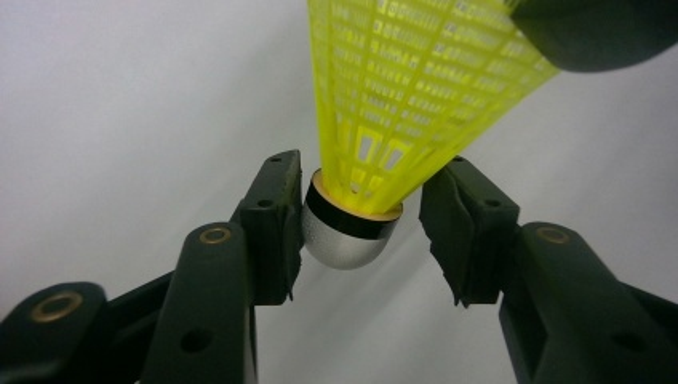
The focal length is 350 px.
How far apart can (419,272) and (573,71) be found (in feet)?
0.34

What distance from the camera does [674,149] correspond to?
0.502ft

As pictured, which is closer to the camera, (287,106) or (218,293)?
(218,293)

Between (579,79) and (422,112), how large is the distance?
0.444ft

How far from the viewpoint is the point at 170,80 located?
0.15 metres

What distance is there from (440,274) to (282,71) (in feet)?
0.37

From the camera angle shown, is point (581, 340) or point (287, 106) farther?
point (287, 106)

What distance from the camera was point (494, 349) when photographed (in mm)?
140

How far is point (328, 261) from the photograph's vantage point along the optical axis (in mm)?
96

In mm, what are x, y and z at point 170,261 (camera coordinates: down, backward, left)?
(29, -143, 69)

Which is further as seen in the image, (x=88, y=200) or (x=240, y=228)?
(x=88, y=200)

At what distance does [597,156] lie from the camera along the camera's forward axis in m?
0.15

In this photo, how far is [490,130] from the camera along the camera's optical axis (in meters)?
0.15

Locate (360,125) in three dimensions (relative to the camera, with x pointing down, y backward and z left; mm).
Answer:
(-14, -74, -5)

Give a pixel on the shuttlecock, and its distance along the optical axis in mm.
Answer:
[347, 232], 90 mm

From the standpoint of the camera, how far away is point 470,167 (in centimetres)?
9.7

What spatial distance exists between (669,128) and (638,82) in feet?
0.08

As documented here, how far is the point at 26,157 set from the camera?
14.7cm
